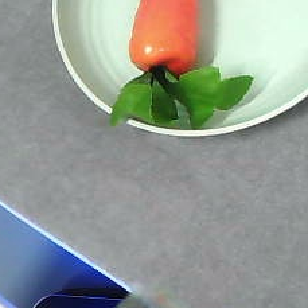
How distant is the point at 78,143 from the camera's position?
1.295 ft

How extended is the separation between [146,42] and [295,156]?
0.368 feet

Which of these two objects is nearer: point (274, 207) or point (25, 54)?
point (274, 207)

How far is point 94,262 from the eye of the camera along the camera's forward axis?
0.366 m

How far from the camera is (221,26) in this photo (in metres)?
0.395

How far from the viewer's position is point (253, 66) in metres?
0.381

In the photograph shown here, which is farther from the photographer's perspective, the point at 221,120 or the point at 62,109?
the point at 62,109

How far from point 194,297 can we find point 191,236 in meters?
0.036

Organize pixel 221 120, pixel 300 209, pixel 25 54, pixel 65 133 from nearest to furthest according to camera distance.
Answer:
1. pixel 300 209
2. pixel 221 120
3. pixel 65 133
4. pixel 25 54

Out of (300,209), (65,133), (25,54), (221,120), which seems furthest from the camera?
(25,54)

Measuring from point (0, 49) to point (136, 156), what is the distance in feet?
0.430

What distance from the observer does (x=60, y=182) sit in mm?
389

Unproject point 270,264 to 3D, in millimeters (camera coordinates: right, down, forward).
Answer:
(67, 63, 343)

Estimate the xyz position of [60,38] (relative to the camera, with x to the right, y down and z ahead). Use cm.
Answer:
(-6.0, -7.4, 39.4)

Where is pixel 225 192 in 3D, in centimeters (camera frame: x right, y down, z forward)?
(4.3, 2.3, 36.3)

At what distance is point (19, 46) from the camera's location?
427 millimetres

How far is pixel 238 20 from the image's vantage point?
39.4 centimetres

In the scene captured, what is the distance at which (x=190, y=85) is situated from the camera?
365 millimetres

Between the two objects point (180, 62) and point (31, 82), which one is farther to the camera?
point (31, 82)

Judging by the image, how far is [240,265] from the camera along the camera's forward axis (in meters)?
0.347

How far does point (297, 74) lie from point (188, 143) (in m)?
0.076

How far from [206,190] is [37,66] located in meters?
0.149

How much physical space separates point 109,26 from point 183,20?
6.2 cm
